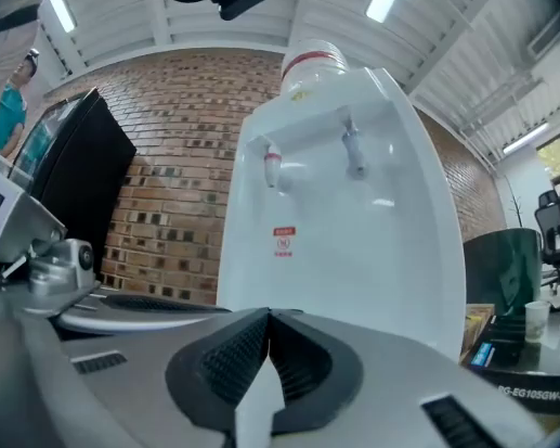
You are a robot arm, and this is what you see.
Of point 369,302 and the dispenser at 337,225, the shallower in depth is point 369,302.
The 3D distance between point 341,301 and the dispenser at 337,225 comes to 9.0 cm.
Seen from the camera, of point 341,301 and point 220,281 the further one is point 220,281.
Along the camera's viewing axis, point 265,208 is 25.4 cm out.
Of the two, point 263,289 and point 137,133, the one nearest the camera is point 263,289.
